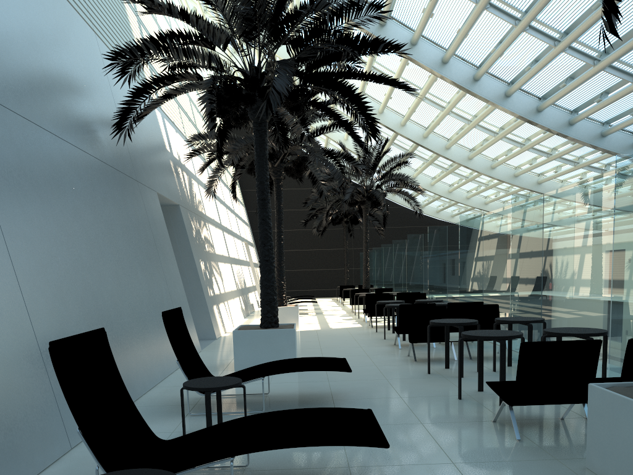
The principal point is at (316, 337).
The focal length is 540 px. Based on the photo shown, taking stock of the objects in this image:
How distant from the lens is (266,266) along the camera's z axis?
9.01m

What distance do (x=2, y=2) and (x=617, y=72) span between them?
11710 mm

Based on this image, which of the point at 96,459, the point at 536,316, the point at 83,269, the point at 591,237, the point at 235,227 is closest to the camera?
the point at 96,459

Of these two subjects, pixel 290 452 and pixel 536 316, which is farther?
pixel 536 316

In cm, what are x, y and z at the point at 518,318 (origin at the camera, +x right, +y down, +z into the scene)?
(295, -28, 784)

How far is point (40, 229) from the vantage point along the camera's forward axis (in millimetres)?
5335

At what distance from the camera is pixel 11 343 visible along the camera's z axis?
433 cm

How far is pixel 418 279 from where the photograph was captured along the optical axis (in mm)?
17050

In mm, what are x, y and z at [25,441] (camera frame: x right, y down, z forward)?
(-2259, 801, 4177)

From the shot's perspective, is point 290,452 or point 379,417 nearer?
point 290,452

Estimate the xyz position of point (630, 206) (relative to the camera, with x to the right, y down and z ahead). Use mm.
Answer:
(3305, -1376, 5667)

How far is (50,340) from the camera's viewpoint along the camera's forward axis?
497cm

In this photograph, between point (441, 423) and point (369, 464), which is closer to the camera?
point (369, 464)

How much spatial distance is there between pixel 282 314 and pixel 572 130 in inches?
367

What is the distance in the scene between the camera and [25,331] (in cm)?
458

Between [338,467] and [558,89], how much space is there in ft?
44.5

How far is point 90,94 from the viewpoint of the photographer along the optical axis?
804 cm

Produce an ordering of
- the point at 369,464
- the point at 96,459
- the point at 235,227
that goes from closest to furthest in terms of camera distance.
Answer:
the point at 96,459
the point at 369,464
the point at 235,227

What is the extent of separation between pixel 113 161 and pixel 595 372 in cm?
730

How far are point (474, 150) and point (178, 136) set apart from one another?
11.5 m

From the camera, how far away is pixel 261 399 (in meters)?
6.58

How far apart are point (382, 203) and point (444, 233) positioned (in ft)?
21.0

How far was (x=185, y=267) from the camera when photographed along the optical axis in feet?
42.0
